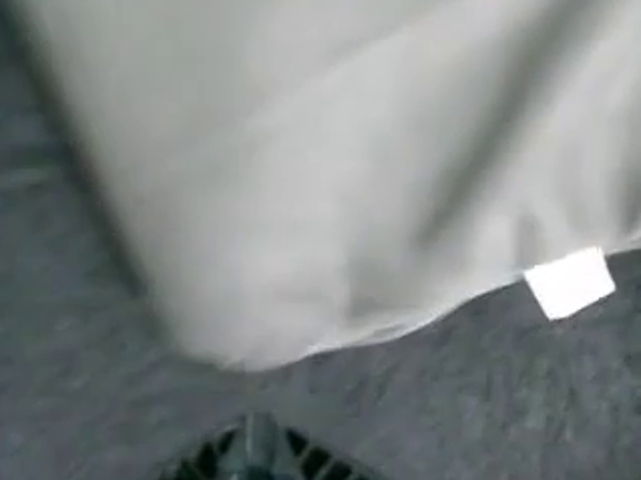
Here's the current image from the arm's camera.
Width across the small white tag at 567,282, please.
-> 1.9 cm
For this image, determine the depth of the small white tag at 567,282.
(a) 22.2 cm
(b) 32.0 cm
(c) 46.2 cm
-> a
